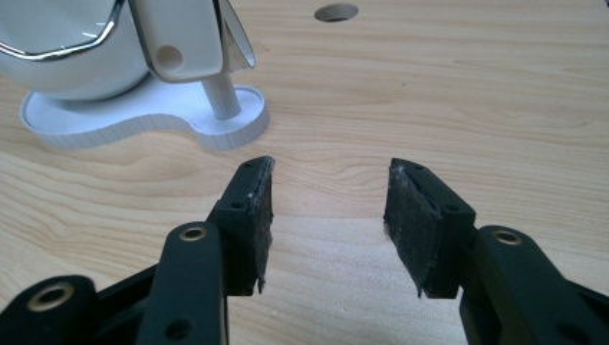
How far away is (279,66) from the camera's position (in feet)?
0.956

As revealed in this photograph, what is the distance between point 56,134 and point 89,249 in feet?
0.384

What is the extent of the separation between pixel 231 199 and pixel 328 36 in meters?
0.281

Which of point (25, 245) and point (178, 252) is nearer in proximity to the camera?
point (178, 252)

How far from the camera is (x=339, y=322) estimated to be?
0.140 metres

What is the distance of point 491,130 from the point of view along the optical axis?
0.204 metres

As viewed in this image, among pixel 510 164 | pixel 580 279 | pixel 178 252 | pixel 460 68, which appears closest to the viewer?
pixel 178 252

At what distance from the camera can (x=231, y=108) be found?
8.87 inches

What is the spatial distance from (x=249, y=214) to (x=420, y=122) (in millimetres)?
176

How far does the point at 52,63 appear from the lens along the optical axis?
0.213m

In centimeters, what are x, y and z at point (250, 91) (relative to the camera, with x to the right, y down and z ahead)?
(-4.2, -6.4, 24.6)

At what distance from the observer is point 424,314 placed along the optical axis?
13.8 cm

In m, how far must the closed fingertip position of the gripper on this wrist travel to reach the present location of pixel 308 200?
0.076

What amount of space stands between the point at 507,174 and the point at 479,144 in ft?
0.088

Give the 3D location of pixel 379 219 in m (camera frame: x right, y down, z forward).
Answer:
(0.042, 0.026, 0.172)

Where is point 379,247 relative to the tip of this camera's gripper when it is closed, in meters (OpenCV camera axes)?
(0.030, 0.033, 0.049)

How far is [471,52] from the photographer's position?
26.5 cm

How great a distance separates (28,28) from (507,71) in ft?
1.286

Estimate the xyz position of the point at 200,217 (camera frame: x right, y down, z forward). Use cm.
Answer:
(-6.3, 2.8, 18.9)

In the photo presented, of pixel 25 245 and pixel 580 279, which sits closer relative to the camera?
pixel 580 279

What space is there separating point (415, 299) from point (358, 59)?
0.212 meters

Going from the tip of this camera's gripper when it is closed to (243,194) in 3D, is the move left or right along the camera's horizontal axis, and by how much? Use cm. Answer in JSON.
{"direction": "left", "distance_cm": 2.5}

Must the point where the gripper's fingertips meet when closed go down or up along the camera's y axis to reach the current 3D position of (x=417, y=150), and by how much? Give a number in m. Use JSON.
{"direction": "up", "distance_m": 0.021}

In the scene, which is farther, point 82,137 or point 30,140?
point 30,140

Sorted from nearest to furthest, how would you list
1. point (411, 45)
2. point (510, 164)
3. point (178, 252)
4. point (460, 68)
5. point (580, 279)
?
point (178, 252) → point (580, 279) → point (510, 164) → point (460, 68) → point (411, 45)

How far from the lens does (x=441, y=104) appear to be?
0.227 metres

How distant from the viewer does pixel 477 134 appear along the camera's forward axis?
20.3 cm
